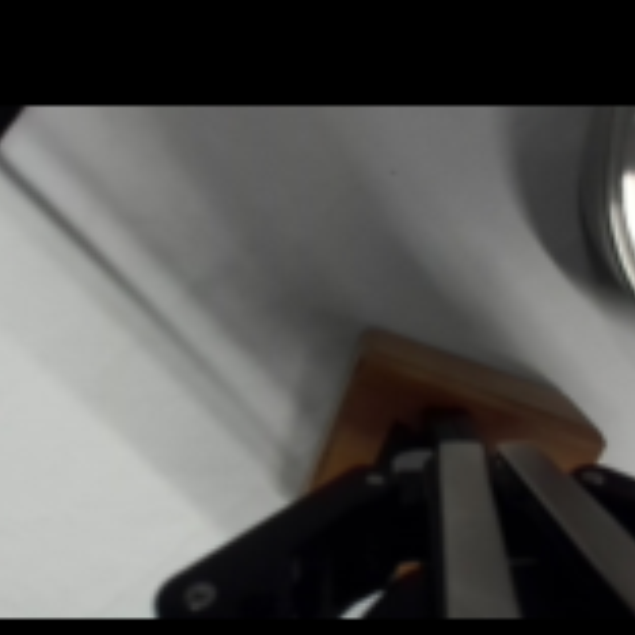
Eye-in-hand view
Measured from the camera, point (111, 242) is 199mm away.
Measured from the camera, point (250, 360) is 202mm away.
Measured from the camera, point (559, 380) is 188mm away.
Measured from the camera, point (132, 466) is 218mm away.
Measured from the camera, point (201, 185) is 191mm away.
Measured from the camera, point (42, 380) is 214mm away.
